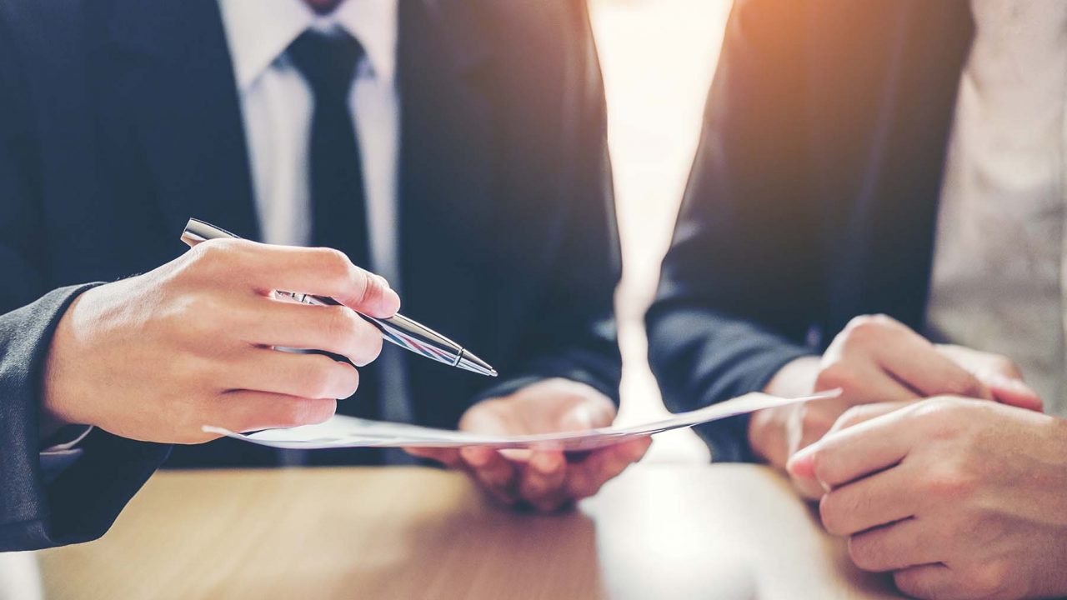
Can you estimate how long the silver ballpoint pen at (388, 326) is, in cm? 13.9 cm
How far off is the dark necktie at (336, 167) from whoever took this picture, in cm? 58.4 cm
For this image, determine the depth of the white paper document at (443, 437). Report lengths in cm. 34.9 cm
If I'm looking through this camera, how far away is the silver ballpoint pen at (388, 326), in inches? 14.0 in
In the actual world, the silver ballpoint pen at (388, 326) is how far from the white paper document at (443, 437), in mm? 49 mm
